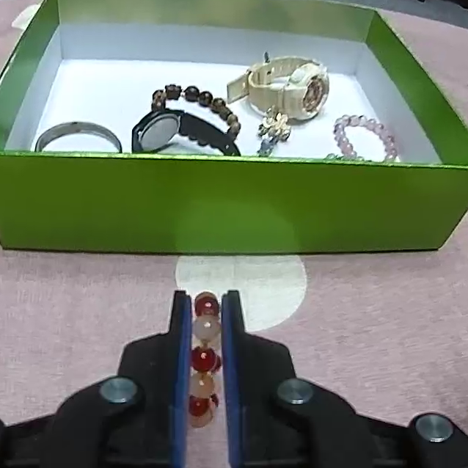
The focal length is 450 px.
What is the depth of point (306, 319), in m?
0.228
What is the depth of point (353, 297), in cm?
23.9
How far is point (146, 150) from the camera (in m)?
0.293
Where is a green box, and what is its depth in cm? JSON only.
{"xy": [46, 202], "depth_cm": 21.0}
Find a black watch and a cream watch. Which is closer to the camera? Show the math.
Black watch: at (160, 125), depth ≈ 28.3 cm
Cream watch: at (298, 99), depth ≈ 32.0 cm
Compare the depths: 28.3 < 32.0
Answer: black watch
